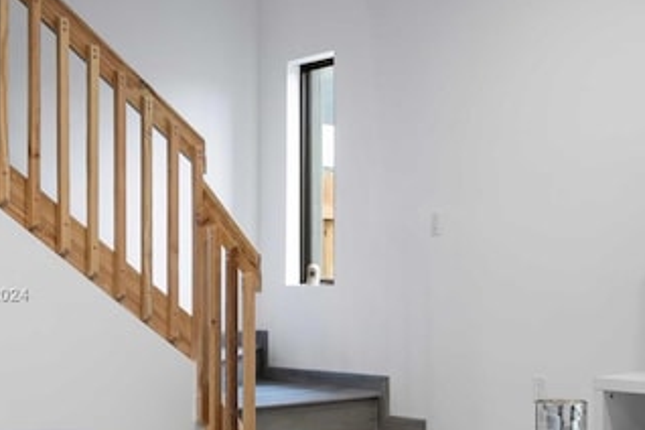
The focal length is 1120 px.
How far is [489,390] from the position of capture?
5.21m

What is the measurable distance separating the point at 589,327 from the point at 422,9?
1879mm

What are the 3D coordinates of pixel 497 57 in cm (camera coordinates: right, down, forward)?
(82, -73, 524)

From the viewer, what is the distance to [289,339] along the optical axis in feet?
21.2

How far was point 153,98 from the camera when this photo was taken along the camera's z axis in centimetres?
488

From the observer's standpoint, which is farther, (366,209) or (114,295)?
(366,209)

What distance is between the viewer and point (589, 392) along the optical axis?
476 centimetres

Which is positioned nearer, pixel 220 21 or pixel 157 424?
pixel 157 424

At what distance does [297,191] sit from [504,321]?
6.39 ft

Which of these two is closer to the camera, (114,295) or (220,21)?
(114,295)

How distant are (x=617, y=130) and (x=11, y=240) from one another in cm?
249

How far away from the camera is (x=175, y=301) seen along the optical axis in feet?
16.1

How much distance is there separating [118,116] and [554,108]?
1.87 m

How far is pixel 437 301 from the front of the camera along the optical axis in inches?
216

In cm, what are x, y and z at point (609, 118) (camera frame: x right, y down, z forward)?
(121, -41, 470)

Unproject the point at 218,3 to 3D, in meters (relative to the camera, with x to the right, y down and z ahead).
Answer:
(-0.60, -1.23, 6.77)

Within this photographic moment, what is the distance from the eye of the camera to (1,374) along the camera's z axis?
443 centimetres

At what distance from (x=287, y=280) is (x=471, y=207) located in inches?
63.4

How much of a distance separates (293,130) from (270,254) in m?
0.74

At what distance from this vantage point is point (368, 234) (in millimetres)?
5903

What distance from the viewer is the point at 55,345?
4.57 meters
